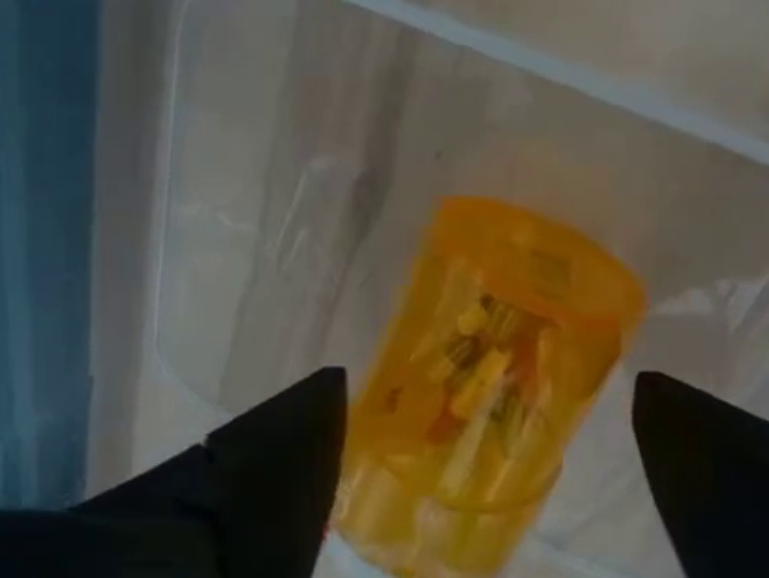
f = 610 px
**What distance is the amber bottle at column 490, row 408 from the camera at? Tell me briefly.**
About 4.3 in from the camera.

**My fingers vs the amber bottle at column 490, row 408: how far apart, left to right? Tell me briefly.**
Probably 0.1 in left.

